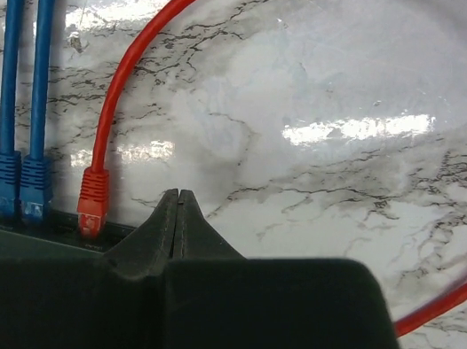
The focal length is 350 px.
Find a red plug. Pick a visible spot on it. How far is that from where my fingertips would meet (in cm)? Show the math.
Where the fingertips would meet: at (179, 199), depth: about 14.9 cm
Red plug: at (91, 205), depth: about 16.4 cm
Ahead = object depth - fingertip depth = 16.4 - 14.9 = 1.5 cm
Right of the fingertips: about -4.2 cm
Down from the fingertips: about 0.5 cm
Distance = sqrt(ahead^2 + right^2 + down^2) = sqrt(1.5^2 + (-4.2)^2 + 0.5^2) = 4.5 cm
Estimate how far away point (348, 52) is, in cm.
14.2
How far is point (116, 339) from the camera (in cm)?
4.6
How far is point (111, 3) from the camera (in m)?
0.15
